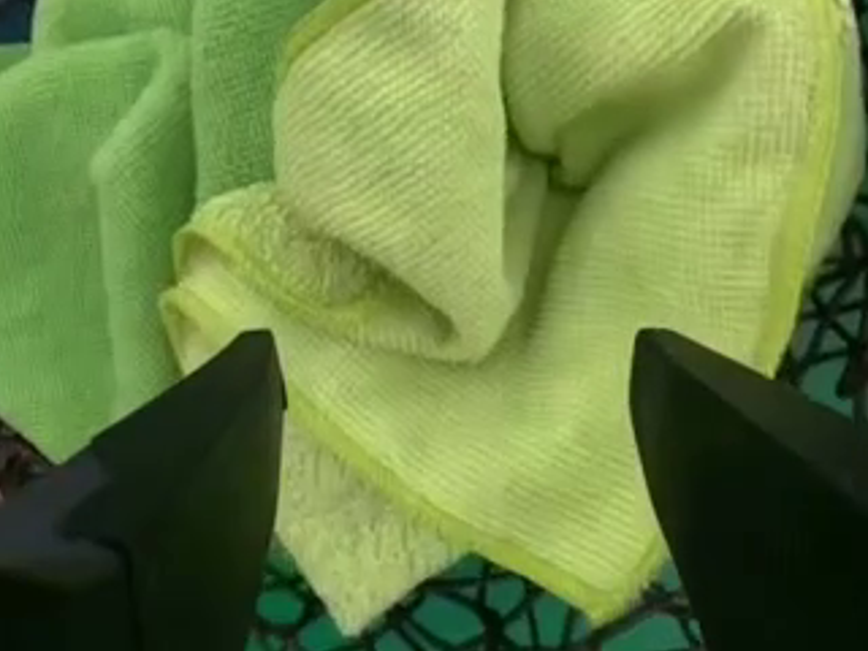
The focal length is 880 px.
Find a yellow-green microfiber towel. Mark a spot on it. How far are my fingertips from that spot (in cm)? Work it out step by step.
Where the fingertips would meet: pixel (456, 386), depth: about 10.9 cm
Yellow-green microfiber towel: pixel (570, 107), depth: about 18.2 cm
Forward = object depth - fingertip depth = 18.2 - 10.9 = 7.3 cm
Right of the fingertips: about 3.1 cm
Down from the fingertips: about -4.5 cm
Total distance = sqrt(forward^2 + right^2 + down^2) = sqrt(7.3^2 + 3.1^2 + (-4.5)^2) = 9.1 cm
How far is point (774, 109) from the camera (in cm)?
16.3
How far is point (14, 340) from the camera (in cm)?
23.8
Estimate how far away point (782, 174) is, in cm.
16.4
